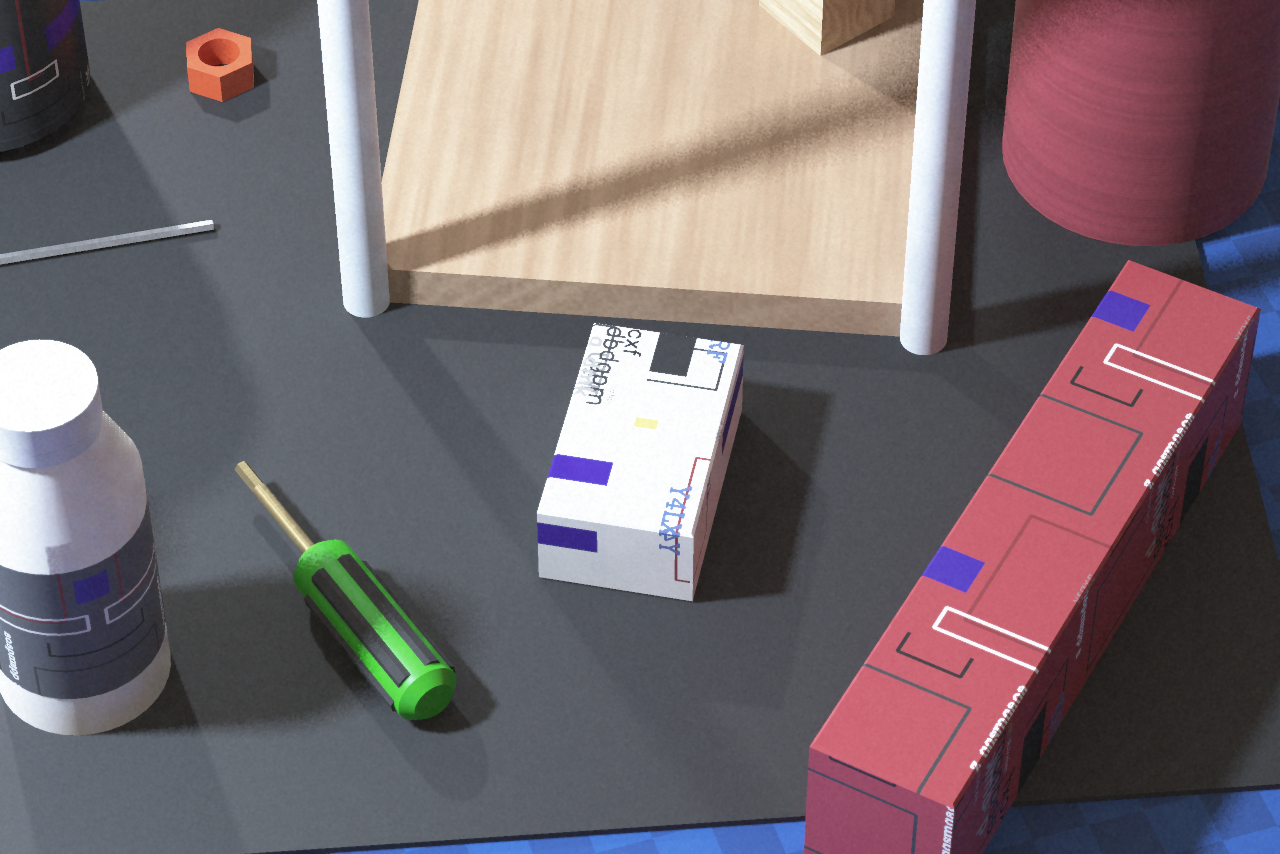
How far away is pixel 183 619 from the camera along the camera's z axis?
980 mm

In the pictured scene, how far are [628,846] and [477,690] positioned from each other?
62 mm

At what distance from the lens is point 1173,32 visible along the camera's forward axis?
3.325 feet

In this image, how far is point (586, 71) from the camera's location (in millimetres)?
1105

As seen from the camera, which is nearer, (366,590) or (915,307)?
(366,590)

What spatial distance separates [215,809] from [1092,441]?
9.54 inches

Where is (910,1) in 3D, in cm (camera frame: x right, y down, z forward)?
(8.2, -12.8, 112.6)

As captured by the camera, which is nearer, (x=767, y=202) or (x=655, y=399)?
(x=655, y=399)

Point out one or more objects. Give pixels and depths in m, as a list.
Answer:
- box (1033, 576): 0.929 m
- bottle (73, 551): 0.903 m

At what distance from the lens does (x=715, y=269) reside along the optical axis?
1.049m

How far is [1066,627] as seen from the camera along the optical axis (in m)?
0.920

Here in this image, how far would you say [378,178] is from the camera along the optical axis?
1.020m

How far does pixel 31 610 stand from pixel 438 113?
0.239 metres

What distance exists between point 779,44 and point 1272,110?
14.9 centimetres

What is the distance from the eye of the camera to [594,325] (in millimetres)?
1015

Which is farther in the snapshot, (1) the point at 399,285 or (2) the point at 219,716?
(1) the point at 399,285

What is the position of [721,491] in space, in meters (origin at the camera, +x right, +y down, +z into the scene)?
(0.022, 0.017, 1.010)

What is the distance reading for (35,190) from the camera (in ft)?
3.576
